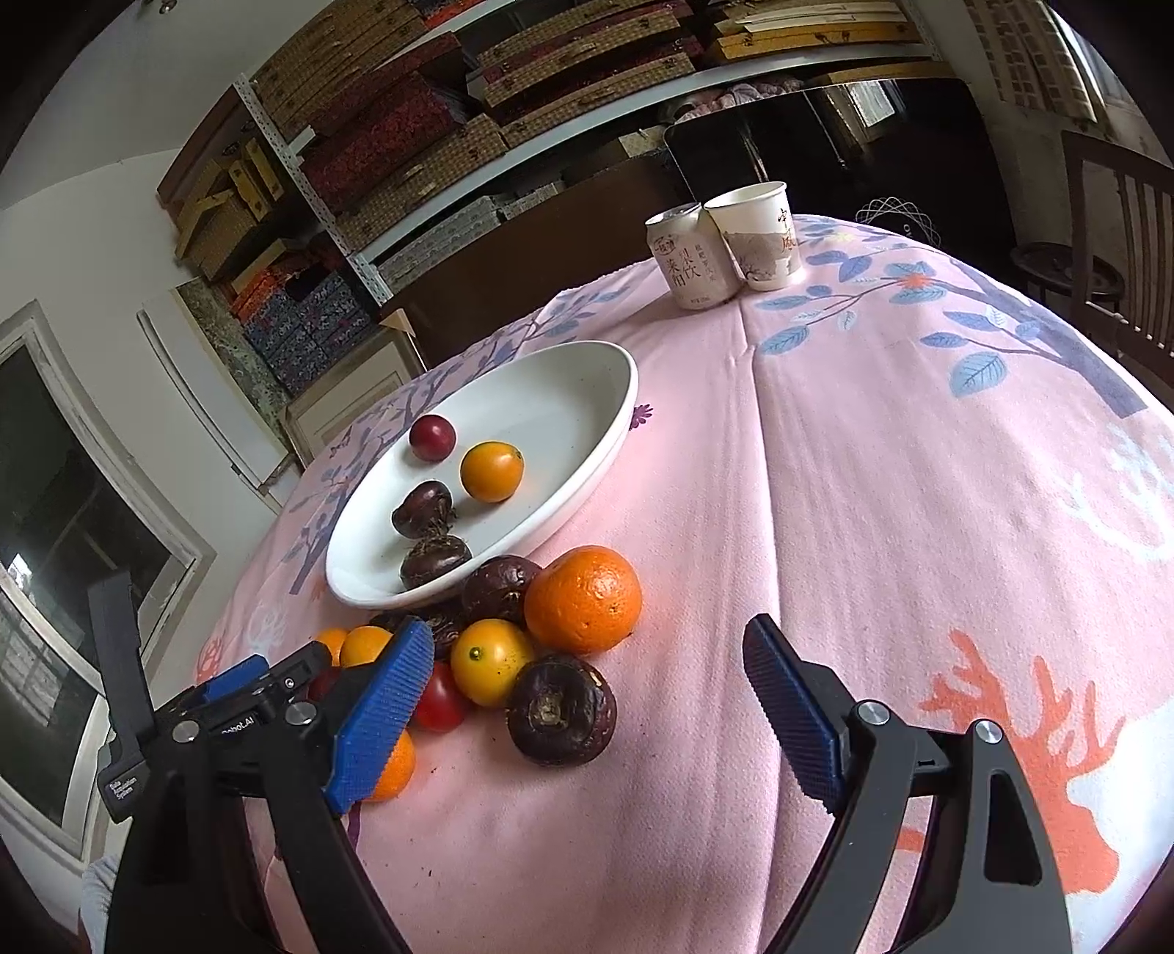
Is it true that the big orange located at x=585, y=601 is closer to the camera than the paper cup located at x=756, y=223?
yes
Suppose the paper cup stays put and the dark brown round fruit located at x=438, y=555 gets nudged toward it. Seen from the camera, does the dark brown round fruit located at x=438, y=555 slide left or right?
right
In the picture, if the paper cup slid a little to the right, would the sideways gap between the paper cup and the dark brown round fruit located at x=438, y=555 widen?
yes
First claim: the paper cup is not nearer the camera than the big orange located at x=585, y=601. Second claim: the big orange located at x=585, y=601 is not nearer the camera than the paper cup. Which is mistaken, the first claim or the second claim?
the second claim
